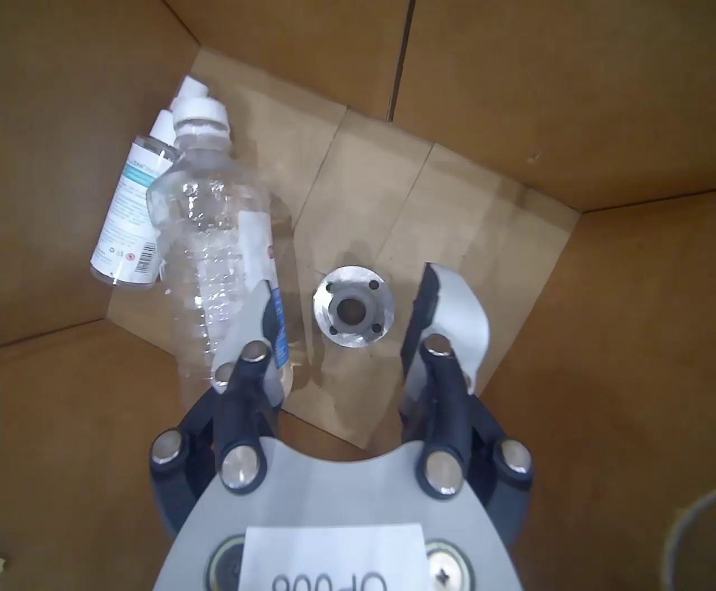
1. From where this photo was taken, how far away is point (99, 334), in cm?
18.8 cm
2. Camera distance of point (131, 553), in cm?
8.9 cm
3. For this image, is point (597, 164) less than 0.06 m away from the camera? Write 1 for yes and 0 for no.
0
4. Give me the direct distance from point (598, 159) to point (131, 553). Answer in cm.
25.4 cm
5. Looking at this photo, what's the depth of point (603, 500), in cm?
8.3 cm
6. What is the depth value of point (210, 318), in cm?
13.0 cm
